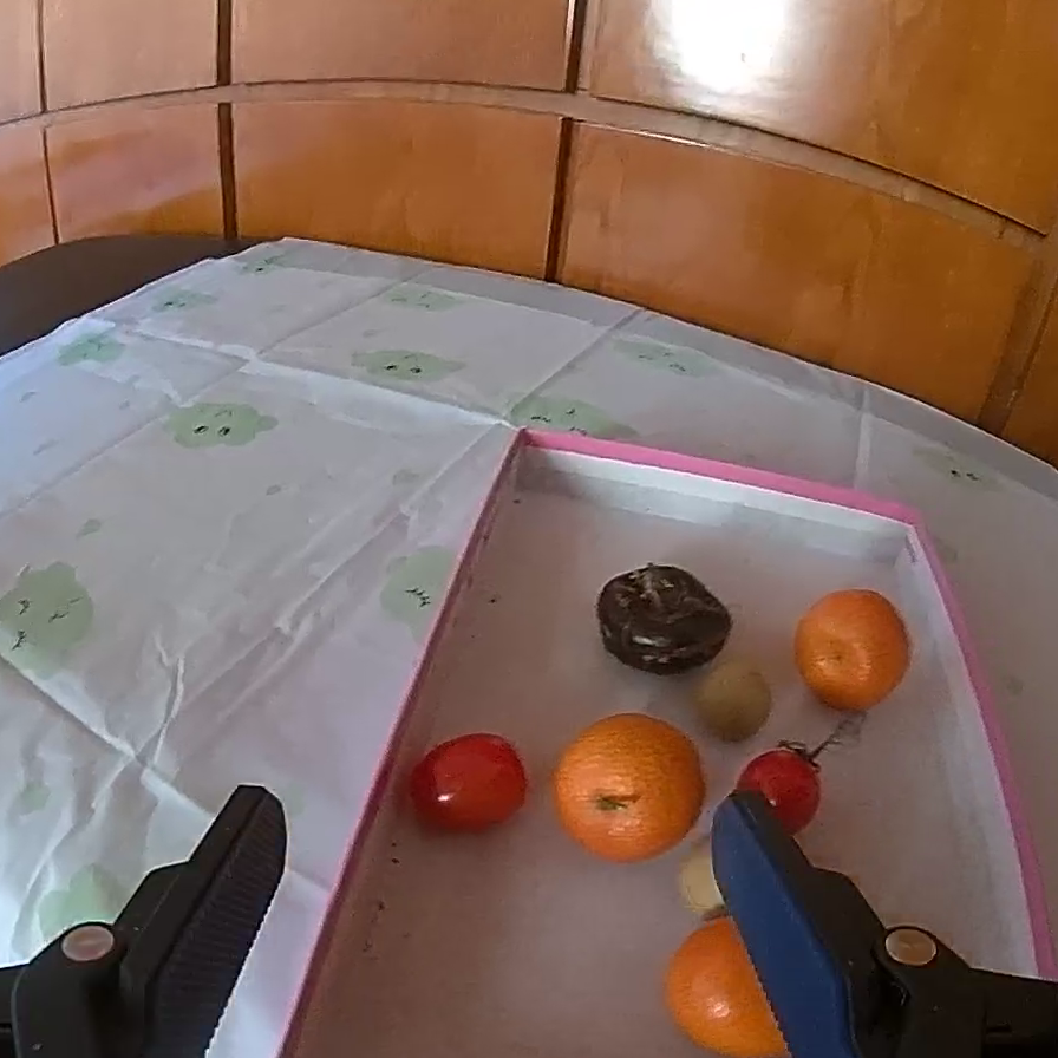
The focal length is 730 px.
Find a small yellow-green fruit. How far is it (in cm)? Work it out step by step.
Position in the image: (735, 697)
Edge pixels: (707, 727), (762, 673)
Size in the image = √((762 − 707)² + (727 − 673)²) = 77 px
True size ≈ 2.5 cm
Distance = focal length × true size / size in the image = 730 × 2.5 / 77 = 23.7 cm
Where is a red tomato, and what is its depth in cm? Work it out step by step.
Position in the image: (472, 782)
Edge pixels: (417, 809), (518, 758)
Size in the image = √((518 − 417)² + (809 − 758)²) = 113 px
True size ≈ 3.0 cm
Distance = focal length × true size / size in the image = 730 × 3.0 / 113 = 19.4 cm
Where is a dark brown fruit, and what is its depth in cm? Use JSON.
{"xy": [663, 622], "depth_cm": 23.2}
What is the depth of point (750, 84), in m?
0.40
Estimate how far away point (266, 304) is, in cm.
49.3
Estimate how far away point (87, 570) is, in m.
0.27
